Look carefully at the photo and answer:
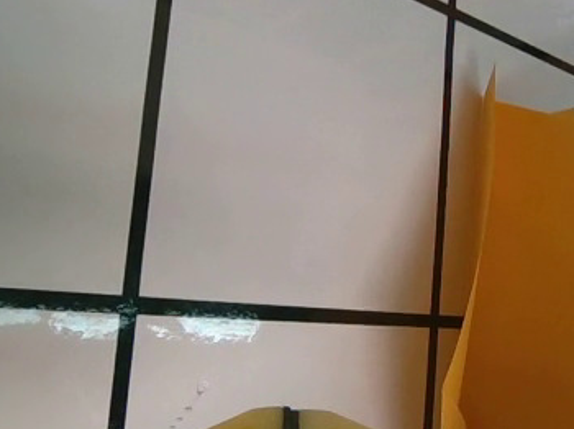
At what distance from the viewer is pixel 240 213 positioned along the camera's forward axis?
0.16 metres

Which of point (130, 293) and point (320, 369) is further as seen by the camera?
point (320, 369)

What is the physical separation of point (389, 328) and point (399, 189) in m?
0.04

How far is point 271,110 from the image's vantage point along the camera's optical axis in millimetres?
167

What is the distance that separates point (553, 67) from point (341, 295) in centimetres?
13.4

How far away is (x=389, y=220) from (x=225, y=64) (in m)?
0.07

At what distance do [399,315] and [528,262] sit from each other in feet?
0.17

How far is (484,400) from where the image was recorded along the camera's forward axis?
21.1 cm

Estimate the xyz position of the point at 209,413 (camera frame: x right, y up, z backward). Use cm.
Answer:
(-1.8, -4.7, -15.3)

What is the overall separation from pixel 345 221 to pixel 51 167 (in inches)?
3.18

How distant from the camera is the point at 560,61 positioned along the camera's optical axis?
0.25 meters

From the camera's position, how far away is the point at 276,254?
16.6cm

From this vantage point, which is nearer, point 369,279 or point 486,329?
point 369,279

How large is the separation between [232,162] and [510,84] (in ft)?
0.40

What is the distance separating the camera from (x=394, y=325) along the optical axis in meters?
0.19

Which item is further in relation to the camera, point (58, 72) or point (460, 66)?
point (460, 66)

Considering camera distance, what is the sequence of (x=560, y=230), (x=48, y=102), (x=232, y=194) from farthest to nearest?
(x=560, y=230)
(x=232, y=194)
(x=48, y=102)

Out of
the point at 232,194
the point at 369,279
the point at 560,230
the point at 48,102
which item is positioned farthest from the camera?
the point at 560,230

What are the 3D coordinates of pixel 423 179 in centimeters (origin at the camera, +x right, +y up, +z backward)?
(4.2, 1.1, -20.0)

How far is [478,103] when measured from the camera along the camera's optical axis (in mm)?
218

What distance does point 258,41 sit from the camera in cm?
16.5

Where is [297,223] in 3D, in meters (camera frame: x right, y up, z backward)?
(0.003, -0.002, -0.171)

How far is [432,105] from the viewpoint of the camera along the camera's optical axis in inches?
8.00
